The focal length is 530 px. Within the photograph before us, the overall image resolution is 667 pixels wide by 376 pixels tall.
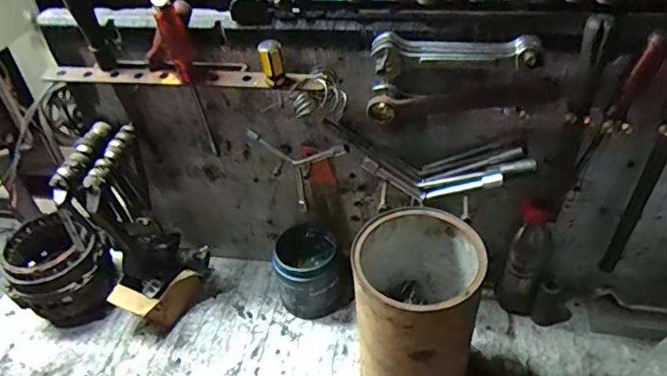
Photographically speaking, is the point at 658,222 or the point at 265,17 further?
the point at 658,222

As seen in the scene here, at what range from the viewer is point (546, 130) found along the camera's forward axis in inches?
22.72

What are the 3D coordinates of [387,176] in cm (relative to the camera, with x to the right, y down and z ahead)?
(6.1, -1.3, 59.4)

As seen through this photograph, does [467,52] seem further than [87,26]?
No

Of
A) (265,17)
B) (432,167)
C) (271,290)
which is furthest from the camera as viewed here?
(271,290)

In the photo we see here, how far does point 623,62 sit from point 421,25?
0.638 ft

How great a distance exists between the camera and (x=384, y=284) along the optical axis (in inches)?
25.20

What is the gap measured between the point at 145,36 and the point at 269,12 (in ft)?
0.530

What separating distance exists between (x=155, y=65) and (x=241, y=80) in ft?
0.332

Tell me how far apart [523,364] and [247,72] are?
1.613 feet

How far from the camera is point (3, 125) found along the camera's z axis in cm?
66.5

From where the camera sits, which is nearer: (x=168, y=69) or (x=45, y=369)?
(x=168, y=69)

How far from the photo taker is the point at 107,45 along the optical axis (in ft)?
1.993

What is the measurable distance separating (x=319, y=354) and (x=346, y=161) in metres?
0.259

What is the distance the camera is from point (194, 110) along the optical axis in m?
0.636

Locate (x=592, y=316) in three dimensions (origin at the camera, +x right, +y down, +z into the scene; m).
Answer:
(0.338, 0.168, 0.692)

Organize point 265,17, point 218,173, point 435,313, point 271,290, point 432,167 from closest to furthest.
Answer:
point 435,313 → point 265,17 → point 432,167 → point 218,173 → point 271,290

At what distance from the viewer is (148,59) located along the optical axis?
58.2 cm

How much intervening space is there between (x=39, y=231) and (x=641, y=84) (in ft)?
2.524

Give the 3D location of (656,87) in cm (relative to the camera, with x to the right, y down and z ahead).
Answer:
(31.3, -9.7, 51.3)

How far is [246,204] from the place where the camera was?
74.7 cm

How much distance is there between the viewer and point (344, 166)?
26.07 inches

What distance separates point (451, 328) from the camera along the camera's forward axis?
48.8cm
